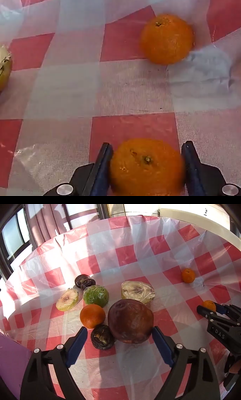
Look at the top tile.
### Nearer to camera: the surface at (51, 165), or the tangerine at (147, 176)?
Should be the tangerine at (147, 176).

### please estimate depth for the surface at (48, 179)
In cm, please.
Its depth is about 12.9 centimeters.

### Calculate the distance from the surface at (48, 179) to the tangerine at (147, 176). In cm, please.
They're about 7.1 centimeters apart.

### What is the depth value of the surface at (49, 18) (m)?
0.240 meters from the camera.

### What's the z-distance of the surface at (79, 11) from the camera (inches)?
Roughly 9.0 inches from the viewpoint.

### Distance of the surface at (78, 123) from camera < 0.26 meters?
yes

